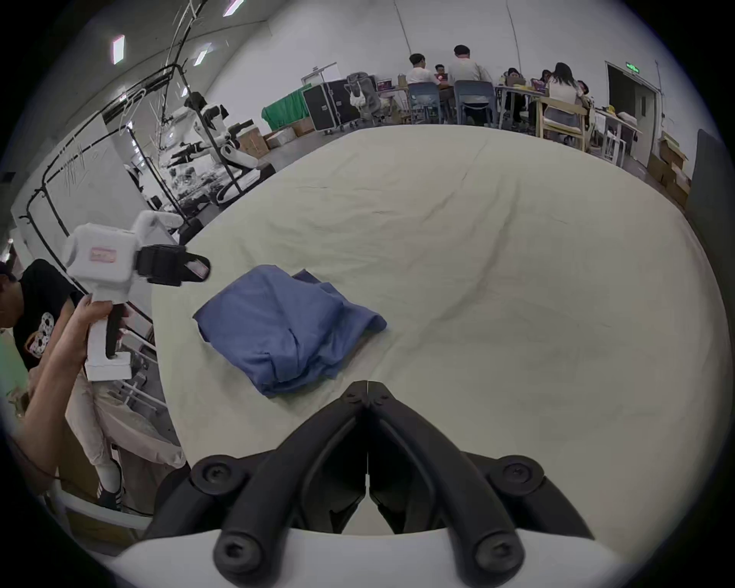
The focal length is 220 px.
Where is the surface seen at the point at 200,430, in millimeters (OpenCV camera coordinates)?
(-239, 195, 210)

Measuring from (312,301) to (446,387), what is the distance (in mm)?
170

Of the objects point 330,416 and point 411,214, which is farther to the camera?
point 411,214

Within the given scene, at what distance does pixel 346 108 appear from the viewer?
389.2cm

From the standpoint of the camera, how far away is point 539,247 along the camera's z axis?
0.265 metres

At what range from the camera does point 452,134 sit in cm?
71.7

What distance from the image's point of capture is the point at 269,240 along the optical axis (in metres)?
0.460

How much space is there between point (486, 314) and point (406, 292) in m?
0.104

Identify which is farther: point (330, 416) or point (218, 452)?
point (218, 452)

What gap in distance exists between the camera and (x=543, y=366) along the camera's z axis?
0.173 meters

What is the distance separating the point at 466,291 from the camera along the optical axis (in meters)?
0.256

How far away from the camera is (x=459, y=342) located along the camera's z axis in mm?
219

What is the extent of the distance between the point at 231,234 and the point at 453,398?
0.698m

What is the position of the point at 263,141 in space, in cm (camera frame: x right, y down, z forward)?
(-314.8, -463.8, 505.9)

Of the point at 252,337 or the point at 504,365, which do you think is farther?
the point at 252,337

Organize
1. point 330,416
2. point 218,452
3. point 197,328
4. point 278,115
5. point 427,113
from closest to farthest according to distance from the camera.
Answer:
point 330,416 → point 218,452 → point 197,328 → point 427,113 → point 278,115

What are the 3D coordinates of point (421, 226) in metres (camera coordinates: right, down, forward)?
(0.092, -0.117, 0.355)

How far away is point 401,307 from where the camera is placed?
0.266m

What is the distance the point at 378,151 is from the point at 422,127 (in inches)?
17.68

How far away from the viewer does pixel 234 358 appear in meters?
0.213

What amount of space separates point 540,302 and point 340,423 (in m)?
0.269

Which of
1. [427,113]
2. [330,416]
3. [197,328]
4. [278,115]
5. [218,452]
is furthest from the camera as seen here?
[278,115]

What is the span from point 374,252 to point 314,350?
186 millimetres
